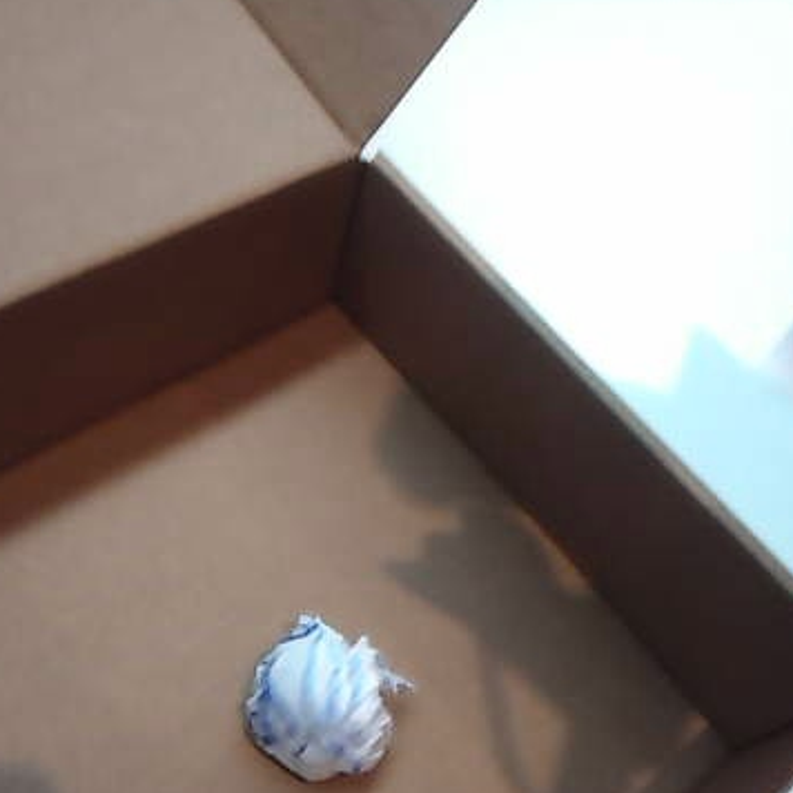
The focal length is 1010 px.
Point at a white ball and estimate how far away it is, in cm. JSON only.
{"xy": [321, 705], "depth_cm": 23.8}
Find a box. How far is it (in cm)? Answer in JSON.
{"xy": [319, 259], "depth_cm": 30.2}
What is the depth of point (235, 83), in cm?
27.3
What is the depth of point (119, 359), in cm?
27.5
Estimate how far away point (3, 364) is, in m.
0.246
